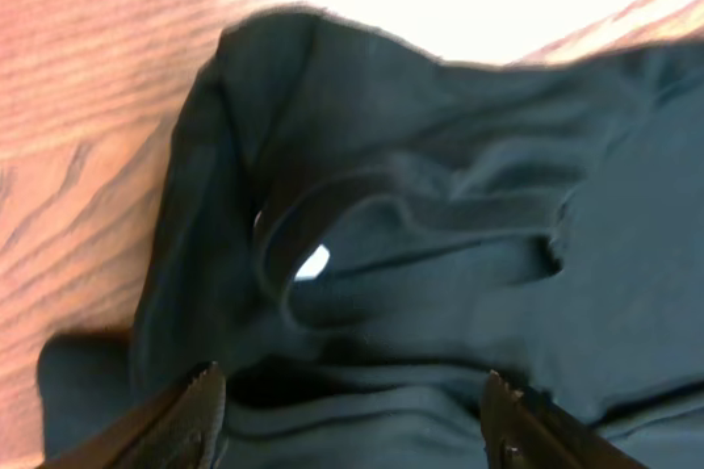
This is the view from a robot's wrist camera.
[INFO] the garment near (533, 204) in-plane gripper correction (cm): right: 7.6 / up: 0.4
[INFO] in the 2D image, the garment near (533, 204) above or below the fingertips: above
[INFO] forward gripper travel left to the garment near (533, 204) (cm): 9.8
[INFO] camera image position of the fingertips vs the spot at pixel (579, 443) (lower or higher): higher
